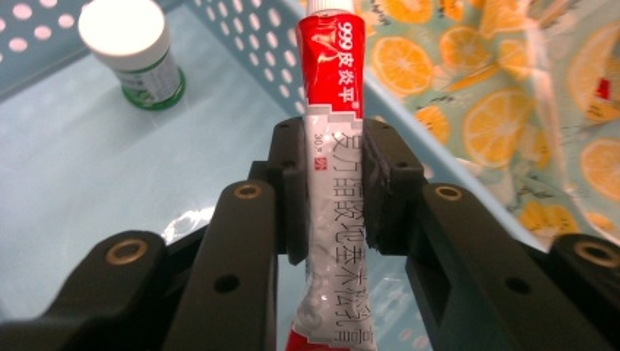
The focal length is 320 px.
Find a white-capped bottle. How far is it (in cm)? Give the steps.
Pixel: (135, 56)
Endpoints: (104, 63), (169, 42)
Span in the image = √((169 − 104)² + (63 − 42)²) = 68 px
Real span ≈ 3.4 cm
Depth = focal length × real span ÷ span in the image = 320 × 3.4 ÷ 68 = 16.0 cm
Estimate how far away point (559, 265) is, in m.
0.061
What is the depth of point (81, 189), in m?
0.187
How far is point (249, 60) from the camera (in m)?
0.210
